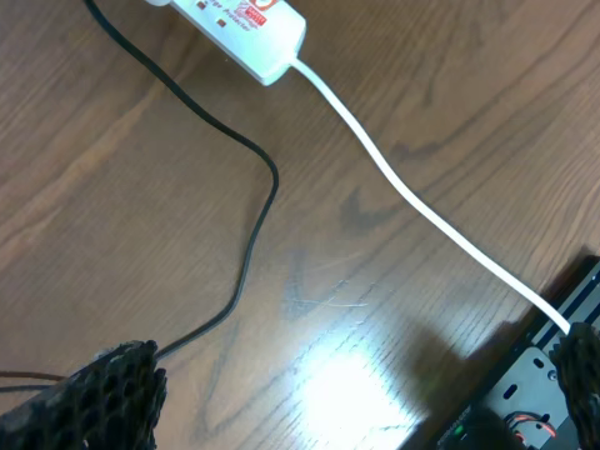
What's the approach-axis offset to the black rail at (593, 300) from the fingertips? About 23.5 centimetres.
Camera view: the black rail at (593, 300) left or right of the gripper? Right.
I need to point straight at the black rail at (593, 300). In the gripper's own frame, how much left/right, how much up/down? Right 22.5 centimetres, down 14.5 centimetres.
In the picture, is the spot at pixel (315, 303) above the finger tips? Yes.
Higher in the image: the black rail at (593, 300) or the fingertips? The black rail at (593, 300).
